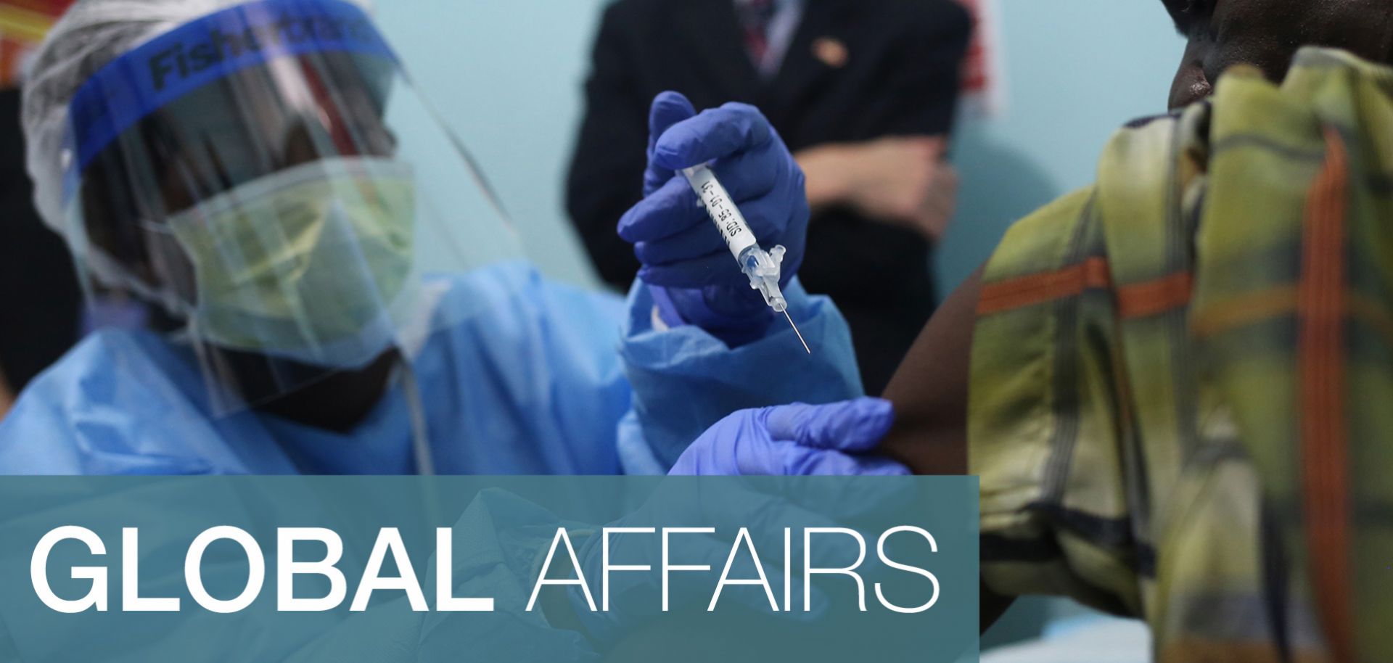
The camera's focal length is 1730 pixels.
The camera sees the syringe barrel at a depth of 81.8cm.
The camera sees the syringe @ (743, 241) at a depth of 80.4cm.
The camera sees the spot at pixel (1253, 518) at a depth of 58.2cm.
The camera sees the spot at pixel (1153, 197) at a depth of 62.4cm.
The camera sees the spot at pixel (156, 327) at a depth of 111.2cm.
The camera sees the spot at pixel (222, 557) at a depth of 97.2cm.
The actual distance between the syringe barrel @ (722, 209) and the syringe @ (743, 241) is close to 2.3cm.
